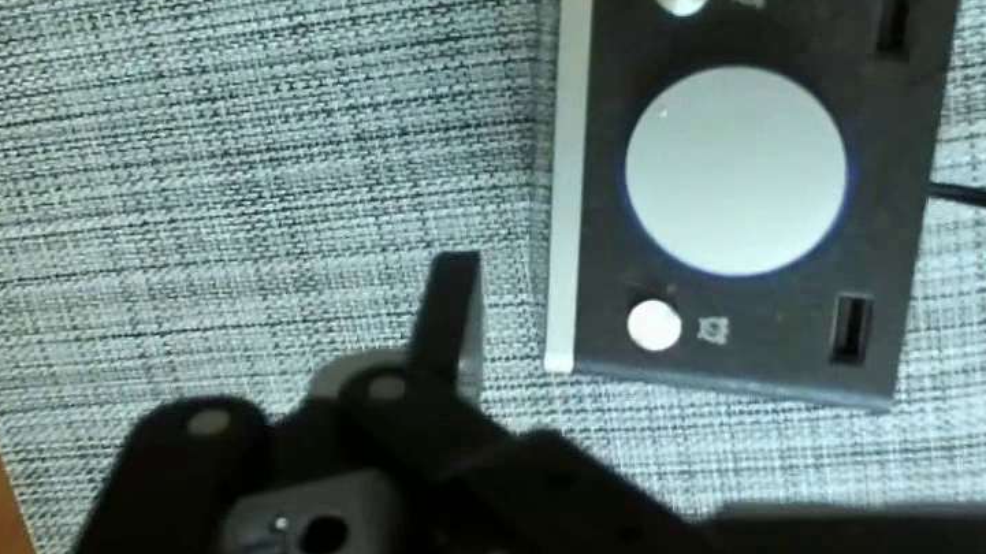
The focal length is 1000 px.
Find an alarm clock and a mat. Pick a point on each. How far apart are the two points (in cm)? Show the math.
Alarm clock: pixel (758, 153), depth ≈ 17.6 cm
Mat: pixel (233, 70), depth ≈ 25.8 cm
Difference in the image plane ≈ 12.1 cm
Depth difference = 25.8 - 17.6 = 8.2 cm
Straight-line distance = sqrt(difference in the image plane^2 + depth difference^2) = sqrt(12.1^2 + 8.2^2) = 14.6 cm
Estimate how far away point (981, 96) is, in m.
0.231
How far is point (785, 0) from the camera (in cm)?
16.8
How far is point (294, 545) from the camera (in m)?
0.113
